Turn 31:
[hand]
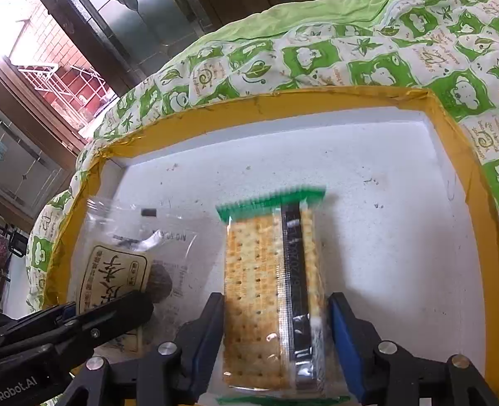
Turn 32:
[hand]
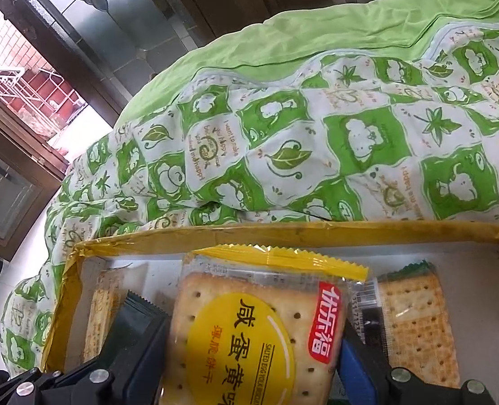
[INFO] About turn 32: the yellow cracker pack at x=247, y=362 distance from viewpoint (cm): 9
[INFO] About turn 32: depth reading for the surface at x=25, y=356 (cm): 17
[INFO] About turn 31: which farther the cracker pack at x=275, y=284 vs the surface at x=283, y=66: surface at x=283, y=66
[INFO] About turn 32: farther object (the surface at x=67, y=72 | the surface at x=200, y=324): surface at x=67, y=72
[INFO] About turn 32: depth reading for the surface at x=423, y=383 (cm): 6
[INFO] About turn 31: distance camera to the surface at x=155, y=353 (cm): 7
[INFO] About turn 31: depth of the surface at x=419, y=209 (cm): 12
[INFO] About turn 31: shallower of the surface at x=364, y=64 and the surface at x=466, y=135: surface at x=466, y=135
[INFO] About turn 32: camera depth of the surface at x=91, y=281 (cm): 19
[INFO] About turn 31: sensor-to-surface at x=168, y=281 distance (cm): 15
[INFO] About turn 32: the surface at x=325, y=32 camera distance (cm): 29
